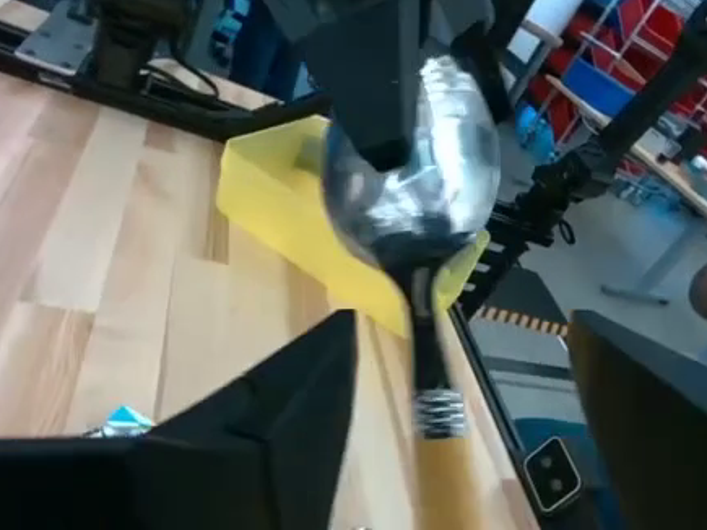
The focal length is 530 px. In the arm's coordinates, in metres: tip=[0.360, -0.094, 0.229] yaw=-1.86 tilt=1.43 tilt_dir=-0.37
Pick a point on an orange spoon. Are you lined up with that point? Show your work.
Orange spoon: at (415, 189)
Going straight down, the gripper lands: below the picture
Gap right in the picture ≈ -0.019 m
Gap up in the picture ≈ 0.027 m
Picture right, in the arm's axes = (cos(yaw), sin(yaw)) = (cos(-1.86), sin(-1.86)) = (-0.285, -0.958)
Picture up, in the arm's axes = (-sin(yaw), cos(yaw)) = (0.958, -0.285)
Move = gap right × picture right + gap up × picture up = -0.019 × (-0.285, -0.958) + 0.027 × (0.958, -0.285) = (0.031, 0.011) m
Target = tip + move = (0.360, -0.094) + (0.031, 0.011) = (0.391, -0.083) m
Length of the move = √(0.031² + 0.011²) = 0.033 m
Lined up (within 0.02 m)? 0.033 ≥ 0.02, so no
